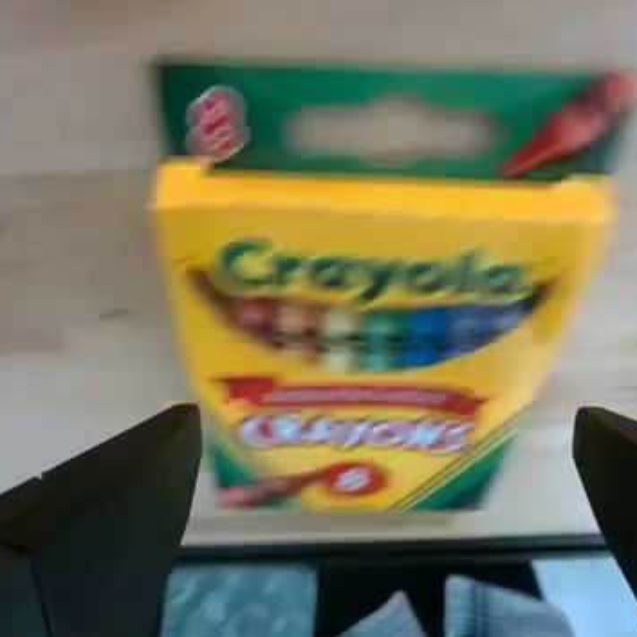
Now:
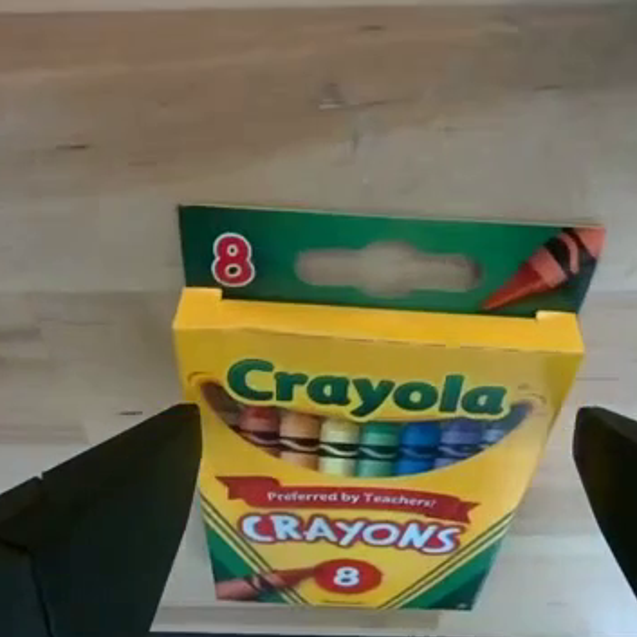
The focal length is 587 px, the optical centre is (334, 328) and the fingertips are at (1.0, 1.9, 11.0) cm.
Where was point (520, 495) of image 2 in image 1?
[535, 388]
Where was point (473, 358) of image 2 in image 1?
[489, 234]
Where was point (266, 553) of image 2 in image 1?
[269, 458]
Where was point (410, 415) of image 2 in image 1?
[419, 301]
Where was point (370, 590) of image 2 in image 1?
[378, 493]
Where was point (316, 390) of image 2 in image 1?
[317, 275]
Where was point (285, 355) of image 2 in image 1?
[279, 236]
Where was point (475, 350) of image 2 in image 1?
[491, 226]
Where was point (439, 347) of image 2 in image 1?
[451, 223]
